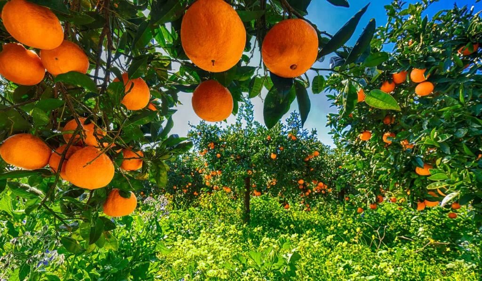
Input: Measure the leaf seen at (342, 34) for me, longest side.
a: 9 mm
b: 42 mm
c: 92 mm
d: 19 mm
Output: c
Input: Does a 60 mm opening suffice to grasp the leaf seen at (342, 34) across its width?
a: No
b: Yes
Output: b
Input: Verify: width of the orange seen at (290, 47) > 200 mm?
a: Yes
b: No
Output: b
